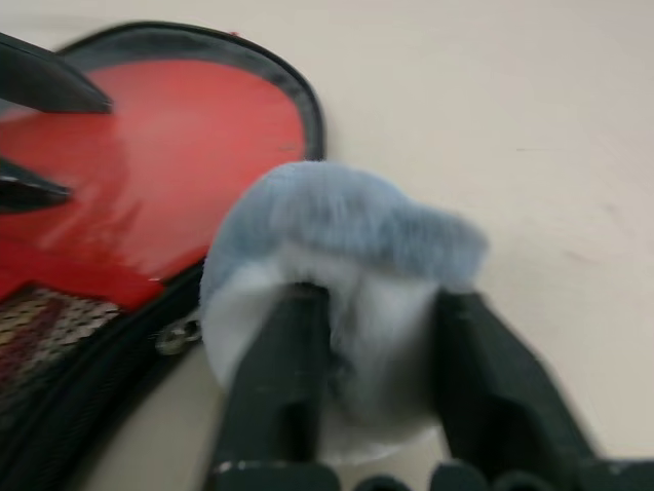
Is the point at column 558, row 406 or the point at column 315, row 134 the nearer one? the point at column 558, row 406
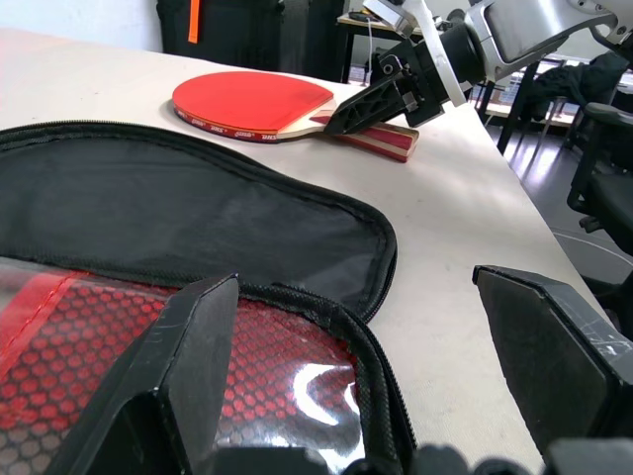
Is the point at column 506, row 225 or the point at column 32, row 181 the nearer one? the point at column 32, row 181
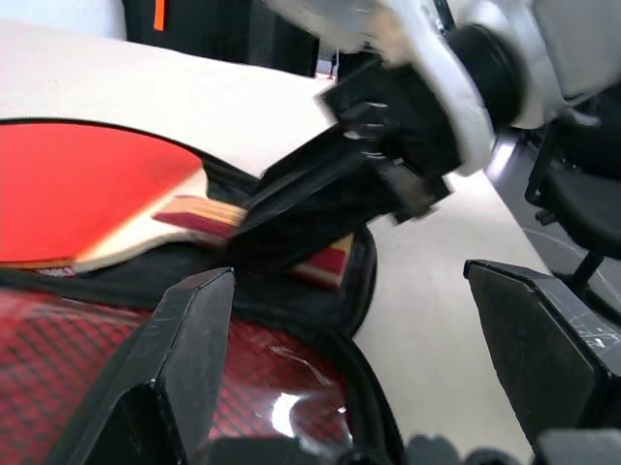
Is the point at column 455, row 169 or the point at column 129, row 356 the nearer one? the point at column 129, row 356
